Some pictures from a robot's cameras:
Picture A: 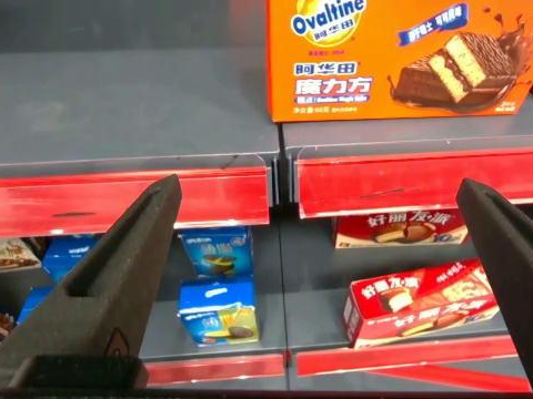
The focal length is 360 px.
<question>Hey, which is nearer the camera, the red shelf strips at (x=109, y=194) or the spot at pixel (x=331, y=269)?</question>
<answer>the red shelf strips at (x=109, y=194)</answer>
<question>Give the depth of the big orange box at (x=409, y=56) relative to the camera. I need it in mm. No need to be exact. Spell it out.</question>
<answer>two hundred ten millimetres</answer>
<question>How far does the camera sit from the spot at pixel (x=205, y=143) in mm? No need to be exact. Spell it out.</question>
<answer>two hundred forty-five millimetres</answer>
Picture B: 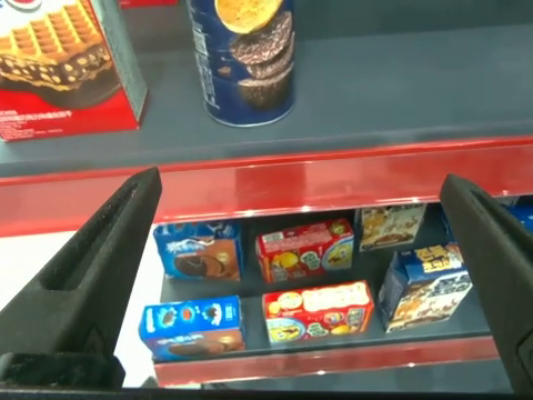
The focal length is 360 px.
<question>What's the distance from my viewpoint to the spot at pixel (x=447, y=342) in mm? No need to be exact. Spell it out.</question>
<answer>five hundred ten millimetres</answer>
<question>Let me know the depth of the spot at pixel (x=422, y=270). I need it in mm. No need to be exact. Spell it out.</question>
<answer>four hundred thirty-one millimetres</answer>
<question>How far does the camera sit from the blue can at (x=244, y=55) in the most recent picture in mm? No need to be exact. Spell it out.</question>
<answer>two hundred four millimetres</answer>
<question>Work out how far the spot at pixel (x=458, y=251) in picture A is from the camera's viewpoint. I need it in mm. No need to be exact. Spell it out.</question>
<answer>six hundred twenty-nine millimetres</answer>
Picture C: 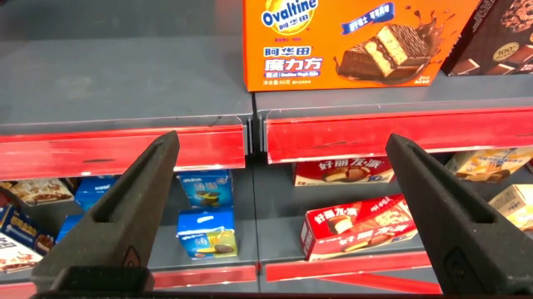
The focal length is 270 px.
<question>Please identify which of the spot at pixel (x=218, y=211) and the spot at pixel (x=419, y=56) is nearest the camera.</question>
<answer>the spot at pixel (x=419, y=56)</answer>
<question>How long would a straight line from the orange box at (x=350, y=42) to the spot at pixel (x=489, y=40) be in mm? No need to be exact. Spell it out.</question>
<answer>one hundred thirty millimetres</answer>
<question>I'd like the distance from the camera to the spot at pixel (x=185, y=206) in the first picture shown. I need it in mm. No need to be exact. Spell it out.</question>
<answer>two hundred forty-four millimetres</answer>
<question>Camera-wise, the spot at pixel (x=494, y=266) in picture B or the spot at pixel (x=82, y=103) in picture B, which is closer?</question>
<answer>the spot at pixel (x=494, y=266) in picture B</answer>
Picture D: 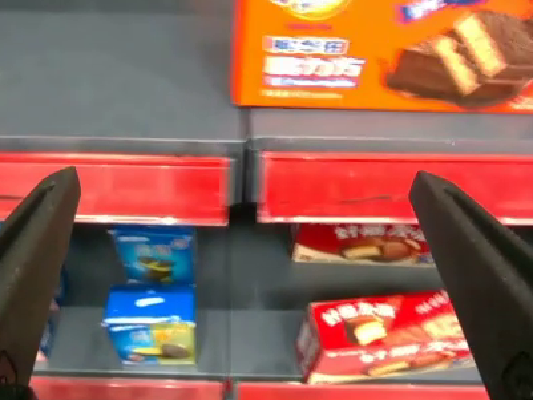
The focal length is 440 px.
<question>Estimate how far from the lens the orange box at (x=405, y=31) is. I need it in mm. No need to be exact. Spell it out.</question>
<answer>two hundred twenty millimetres</answer>
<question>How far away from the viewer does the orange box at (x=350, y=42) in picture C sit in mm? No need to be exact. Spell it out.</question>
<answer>two hundred seventeen millimetres</answer>
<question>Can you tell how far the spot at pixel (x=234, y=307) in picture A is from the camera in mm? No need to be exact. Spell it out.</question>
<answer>four hundred seventy-one millimetres</answer>
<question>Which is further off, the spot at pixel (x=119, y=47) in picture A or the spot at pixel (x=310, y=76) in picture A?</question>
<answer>the spot at pixel (x=119, y=47) in picture A</answer>
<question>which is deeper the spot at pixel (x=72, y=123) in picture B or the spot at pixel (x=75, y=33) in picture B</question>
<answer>the spot at pixel (x=72, y=123) in picture B</answer>
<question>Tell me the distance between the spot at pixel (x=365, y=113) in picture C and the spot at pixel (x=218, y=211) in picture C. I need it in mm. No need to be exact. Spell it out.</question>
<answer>three hundred thirty millimetres</answer>
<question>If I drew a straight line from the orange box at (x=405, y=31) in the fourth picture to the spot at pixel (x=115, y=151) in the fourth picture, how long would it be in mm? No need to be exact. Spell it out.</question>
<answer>one hundred sixty-three millimetres</answer>
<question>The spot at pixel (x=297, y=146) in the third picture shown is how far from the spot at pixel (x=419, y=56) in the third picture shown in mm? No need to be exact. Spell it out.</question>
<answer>one hundred twenty-nine millimetres</answer>
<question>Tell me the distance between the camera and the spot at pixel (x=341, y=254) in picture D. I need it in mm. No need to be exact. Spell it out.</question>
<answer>six hundred fifty-six millimetres</answer>
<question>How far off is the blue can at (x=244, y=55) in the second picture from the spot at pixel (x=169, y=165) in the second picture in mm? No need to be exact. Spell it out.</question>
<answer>seventy-nine millimetres</answer>
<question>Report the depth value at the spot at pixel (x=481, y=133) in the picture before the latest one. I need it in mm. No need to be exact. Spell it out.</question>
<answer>two hundred fifty millimetres</answer>
